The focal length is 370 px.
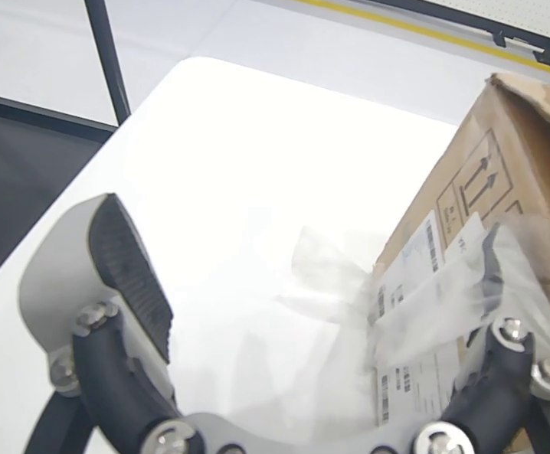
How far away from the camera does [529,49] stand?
1.99m

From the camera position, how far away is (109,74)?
0.55m

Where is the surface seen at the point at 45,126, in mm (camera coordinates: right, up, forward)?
(-399, 175, 648)

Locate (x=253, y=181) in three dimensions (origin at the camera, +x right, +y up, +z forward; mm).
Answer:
(-17, 40, 319)

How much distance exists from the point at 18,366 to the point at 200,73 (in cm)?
31.4

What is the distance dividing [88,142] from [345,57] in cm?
142.1

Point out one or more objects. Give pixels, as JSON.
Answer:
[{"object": "loose clear tape", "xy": [420, 292]}]

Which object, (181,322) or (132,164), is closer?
(181,322)

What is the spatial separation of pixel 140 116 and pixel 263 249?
18.3 cm

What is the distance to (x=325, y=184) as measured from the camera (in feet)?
1.07

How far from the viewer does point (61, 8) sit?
5.318ft

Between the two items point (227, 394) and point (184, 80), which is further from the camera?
point (184, 80)

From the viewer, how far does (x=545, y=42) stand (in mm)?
1910

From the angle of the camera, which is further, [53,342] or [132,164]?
[132,164]

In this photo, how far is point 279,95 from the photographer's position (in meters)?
0.39

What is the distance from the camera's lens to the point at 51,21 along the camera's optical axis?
1556mm

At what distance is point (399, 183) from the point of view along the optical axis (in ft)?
1.10

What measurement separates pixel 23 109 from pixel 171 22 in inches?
50.92
